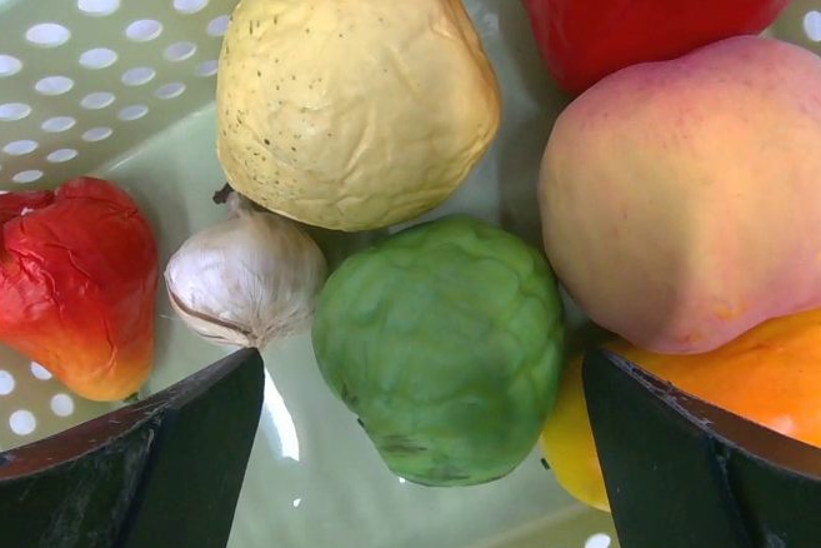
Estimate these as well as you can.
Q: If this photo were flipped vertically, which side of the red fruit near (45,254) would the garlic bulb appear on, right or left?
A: right
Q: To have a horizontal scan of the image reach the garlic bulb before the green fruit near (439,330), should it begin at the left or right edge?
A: left
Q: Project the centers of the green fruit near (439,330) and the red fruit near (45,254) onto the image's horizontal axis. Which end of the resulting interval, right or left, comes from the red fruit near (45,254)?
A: left
